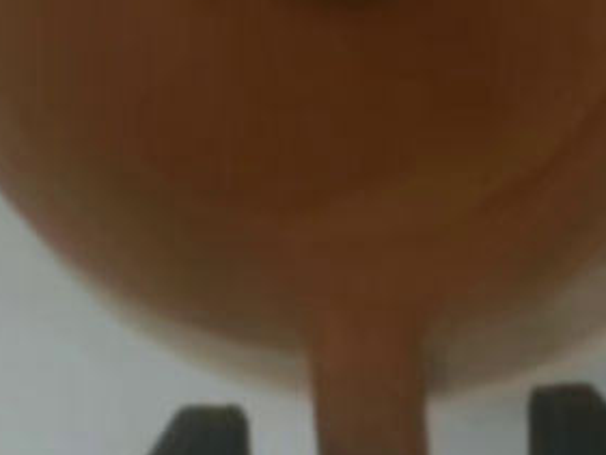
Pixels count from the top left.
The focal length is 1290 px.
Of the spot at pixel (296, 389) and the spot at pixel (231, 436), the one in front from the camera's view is the spot at pixel (231, 436).
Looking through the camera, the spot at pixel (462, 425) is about 18 centimetres away.
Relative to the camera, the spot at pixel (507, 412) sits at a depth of 18 centimetres.
